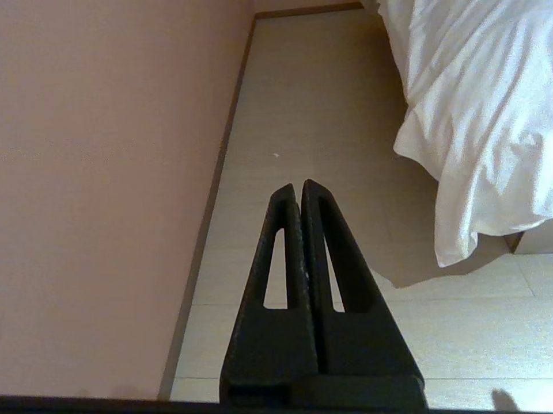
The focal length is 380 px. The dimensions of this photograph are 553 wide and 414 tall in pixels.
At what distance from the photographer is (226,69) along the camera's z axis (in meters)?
1.546

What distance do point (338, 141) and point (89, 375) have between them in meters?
1.135

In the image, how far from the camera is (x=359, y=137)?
1438 millimetres

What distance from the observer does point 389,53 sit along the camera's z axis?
6.208ft

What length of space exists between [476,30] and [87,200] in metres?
0.776

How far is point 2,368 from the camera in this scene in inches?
16.21

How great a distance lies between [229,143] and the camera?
1500 millimetres

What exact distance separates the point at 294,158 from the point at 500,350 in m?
0.864

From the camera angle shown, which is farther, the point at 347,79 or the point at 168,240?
the point at 347,79

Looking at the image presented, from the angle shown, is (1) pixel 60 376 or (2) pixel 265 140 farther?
(2) pixel 265 140

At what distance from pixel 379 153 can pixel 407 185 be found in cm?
18.5

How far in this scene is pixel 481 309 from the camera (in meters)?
0.899

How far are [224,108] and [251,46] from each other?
83.7 centimetres

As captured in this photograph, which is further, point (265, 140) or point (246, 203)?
point (265, 140)

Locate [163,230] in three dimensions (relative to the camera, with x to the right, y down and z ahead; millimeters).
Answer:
(-263, 56, 865)

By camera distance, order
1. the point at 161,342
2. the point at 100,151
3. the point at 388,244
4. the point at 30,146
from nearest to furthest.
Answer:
the point at 30,146, the point at 100,151, the point at 161,342, the point at 388,244

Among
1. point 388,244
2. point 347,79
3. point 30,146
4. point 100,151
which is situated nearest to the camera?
point 30,146

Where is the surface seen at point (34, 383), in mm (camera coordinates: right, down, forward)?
(-306, 224, 457)

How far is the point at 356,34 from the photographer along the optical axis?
2114mm

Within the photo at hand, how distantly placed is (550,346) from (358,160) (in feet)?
2.509

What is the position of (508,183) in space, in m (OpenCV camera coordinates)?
(0.400, -0.040, 0.652)

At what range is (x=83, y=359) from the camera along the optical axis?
0.556m

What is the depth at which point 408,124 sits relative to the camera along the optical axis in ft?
2.659
